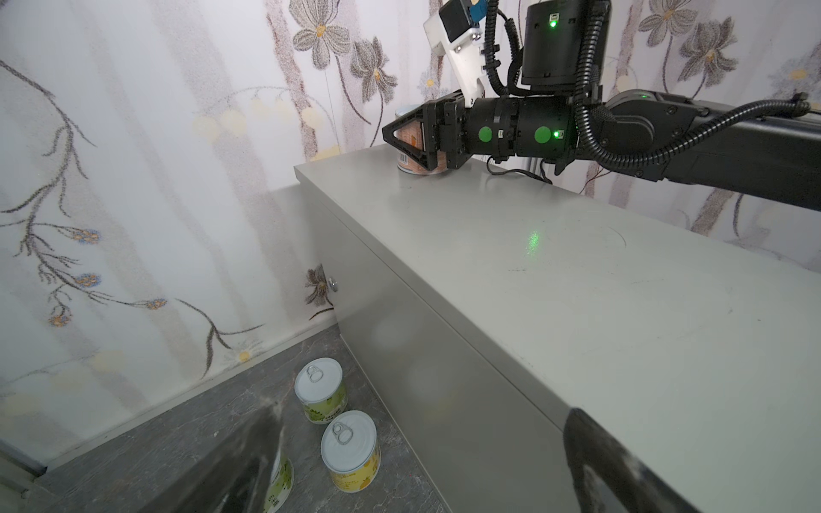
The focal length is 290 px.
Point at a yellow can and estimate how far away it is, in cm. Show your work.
Pixel: (352, 456)
Edges: (322, 457), (379, 446)
Size in pixels = √((379 − 322)² + (457 − 446)²) = 58 px
Real size ≈ 7.5 cm
Depth = focal length × real size ÷ size in pixels = 290 × 7.5 ÷ 58 = 37.5 cm
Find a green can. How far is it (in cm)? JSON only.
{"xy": [320, 389], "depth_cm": 45.4}
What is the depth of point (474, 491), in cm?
26.8
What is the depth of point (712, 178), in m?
0.233
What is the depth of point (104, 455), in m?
0.448
